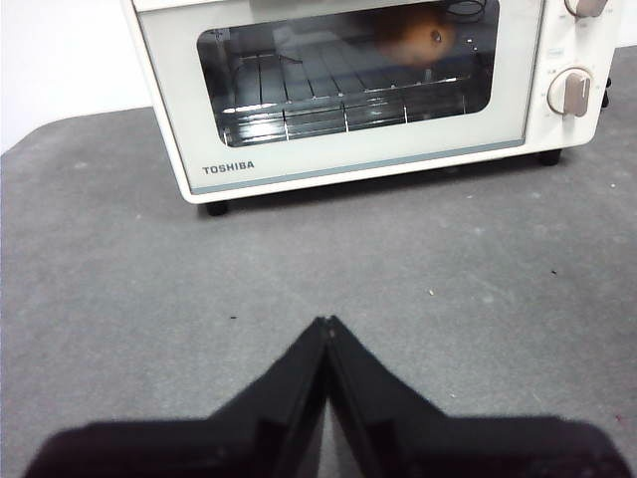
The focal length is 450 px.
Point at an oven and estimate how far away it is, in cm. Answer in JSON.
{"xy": [358, 169], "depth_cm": 38.1}
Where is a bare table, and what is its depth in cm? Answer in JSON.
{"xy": [150, 300], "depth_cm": 32.5}
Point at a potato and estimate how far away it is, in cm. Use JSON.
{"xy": [417, 34], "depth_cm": 33.9}
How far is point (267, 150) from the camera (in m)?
0.371
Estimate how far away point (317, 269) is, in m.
0.335
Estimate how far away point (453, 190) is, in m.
0.410
